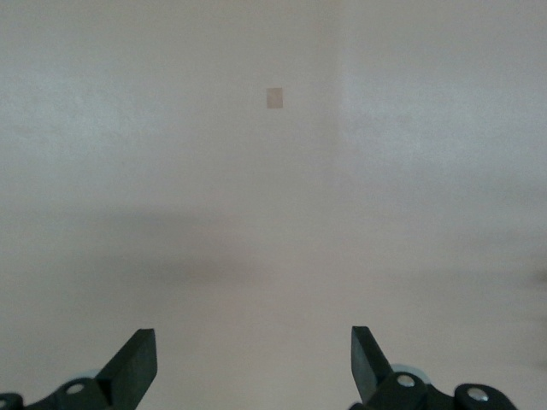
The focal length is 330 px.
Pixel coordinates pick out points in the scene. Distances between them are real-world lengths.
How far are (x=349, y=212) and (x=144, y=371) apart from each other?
0.412 m

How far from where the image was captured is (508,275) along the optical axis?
51.4 cm

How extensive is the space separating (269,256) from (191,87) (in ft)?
0.925

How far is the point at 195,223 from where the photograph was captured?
0.516 metres

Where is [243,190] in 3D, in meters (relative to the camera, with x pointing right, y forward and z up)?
(-0.051, 0.508, 0.027)

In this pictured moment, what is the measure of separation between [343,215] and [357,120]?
0.145 m

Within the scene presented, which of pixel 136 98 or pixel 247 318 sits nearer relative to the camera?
pixel 136 98

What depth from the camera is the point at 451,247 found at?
20.13 inches

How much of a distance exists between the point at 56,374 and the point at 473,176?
746 mm

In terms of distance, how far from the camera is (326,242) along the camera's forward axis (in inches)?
20.28

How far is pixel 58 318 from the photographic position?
541 mm

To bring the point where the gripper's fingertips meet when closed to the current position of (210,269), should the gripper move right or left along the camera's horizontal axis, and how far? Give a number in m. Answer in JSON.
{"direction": "left", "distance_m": 0.093}

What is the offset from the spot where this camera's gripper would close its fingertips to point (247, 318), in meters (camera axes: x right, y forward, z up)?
(-0.036, 0.369, -0.114)

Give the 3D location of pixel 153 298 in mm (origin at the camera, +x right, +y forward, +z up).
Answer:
(-198, 533, -145)

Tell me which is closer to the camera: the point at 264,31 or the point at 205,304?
the point at 264,31

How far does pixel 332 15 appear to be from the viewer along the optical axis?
472 mm

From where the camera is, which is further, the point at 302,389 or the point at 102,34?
the point at 302,389

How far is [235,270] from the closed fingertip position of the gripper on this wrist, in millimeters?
366

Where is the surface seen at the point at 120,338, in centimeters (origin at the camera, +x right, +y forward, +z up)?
(-25.6, 54.3, -21.5)

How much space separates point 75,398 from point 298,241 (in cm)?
42.8

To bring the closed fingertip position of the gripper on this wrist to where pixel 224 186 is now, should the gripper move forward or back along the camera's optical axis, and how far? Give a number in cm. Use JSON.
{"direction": "forward", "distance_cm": 34.4}

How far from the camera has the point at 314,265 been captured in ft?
1.706

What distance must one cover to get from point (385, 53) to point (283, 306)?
0.412 meters

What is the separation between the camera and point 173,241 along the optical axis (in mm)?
521

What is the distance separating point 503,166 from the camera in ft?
1.619
